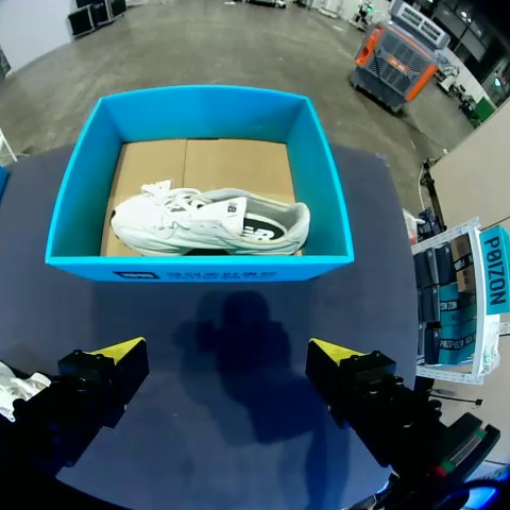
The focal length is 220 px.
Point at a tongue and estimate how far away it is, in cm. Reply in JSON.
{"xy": [228, 211], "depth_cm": 26.5}
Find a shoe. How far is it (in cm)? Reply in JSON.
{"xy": [163, 222], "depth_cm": 27.9}
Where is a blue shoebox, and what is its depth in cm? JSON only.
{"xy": [188, 112], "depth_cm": 33.5}
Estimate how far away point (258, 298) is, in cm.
35.7
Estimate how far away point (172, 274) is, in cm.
27.9
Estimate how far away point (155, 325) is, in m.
0.33
